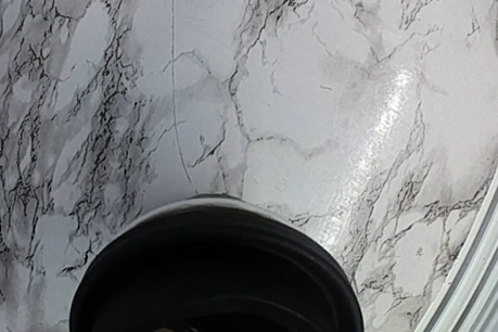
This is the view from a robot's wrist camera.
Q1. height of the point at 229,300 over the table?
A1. Roughly 148 mm

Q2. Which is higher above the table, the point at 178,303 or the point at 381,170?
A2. The point at 178,303

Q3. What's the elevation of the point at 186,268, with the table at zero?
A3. Roughly 139 mm

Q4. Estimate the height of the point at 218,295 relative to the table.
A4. Roughly 148 mm

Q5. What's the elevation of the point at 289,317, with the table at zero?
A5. Roughly 148 mm

